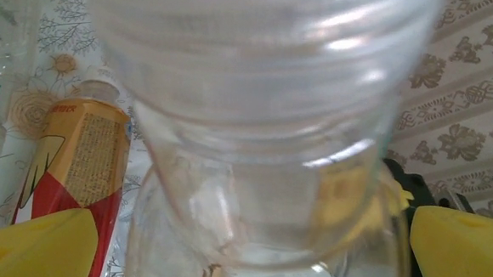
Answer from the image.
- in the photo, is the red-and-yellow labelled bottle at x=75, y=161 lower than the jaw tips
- no
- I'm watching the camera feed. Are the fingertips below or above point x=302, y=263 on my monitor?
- above
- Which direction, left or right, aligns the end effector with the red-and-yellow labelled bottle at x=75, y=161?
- left
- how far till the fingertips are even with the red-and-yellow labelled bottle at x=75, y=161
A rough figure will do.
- 0.11 m
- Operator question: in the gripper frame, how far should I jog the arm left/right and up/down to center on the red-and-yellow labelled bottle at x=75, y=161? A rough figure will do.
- left by 0.12 m, down by 0.06 m
